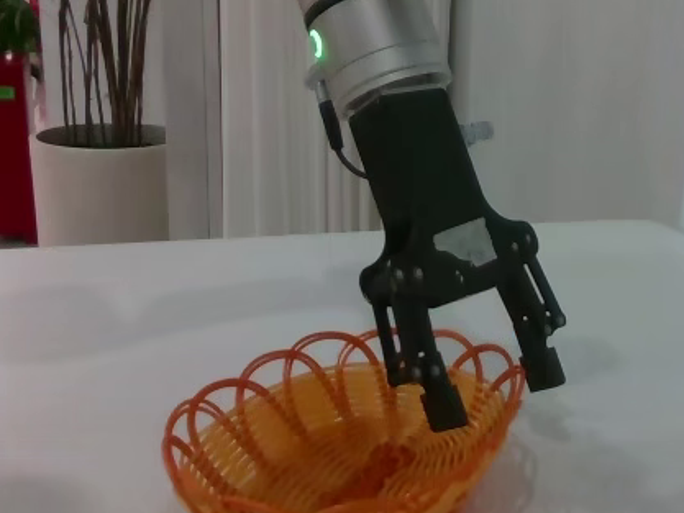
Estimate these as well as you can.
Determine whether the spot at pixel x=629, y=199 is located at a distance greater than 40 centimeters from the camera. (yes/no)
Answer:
yes
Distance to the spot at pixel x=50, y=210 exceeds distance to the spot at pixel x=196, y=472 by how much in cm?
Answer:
169.5
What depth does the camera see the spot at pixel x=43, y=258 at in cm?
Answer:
74.5
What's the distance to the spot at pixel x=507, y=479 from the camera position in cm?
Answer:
43.3
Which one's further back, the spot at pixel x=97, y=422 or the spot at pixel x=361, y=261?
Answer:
spot at pixel x=361, y=261
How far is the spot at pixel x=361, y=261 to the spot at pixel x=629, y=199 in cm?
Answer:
35.0
